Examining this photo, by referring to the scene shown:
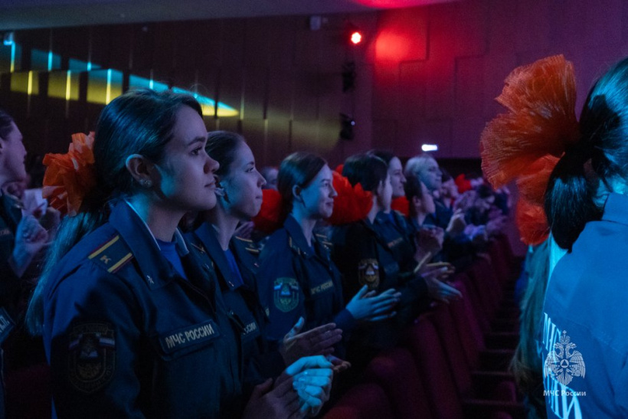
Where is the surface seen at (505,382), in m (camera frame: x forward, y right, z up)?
(2.44, 0.82, -0.74)

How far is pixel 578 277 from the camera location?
781mm

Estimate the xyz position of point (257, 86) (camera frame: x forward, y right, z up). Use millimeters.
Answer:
(8672, -858, 1879)

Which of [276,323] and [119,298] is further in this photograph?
[276,323]

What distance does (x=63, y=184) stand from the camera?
1.26 metres

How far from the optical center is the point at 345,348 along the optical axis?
236 cm

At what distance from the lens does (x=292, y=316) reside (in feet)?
6.84

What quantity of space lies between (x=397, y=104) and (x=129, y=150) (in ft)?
23.7

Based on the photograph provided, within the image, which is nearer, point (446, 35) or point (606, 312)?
point (606, 312)

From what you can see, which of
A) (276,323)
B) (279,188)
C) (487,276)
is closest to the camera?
(276,323)

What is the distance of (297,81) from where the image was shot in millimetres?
8492

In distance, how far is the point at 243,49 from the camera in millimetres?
8719

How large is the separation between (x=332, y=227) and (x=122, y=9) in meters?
6.99

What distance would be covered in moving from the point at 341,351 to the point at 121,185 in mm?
1352

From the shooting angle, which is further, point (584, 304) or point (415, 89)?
point (415, 89)

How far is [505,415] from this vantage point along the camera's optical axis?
205 cm

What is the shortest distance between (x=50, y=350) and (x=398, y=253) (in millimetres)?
2394

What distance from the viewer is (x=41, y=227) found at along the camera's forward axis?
227 cm

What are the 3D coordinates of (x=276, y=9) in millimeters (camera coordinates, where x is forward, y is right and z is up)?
(8266, -540, 2903)

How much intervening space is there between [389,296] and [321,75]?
6536mm

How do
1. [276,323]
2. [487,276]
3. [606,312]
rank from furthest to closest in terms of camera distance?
[487,276] > [276,323] > [606,312]

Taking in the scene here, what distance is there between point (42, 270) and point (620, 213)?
3.59 ft

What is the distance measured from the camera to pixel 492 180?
3.53ft
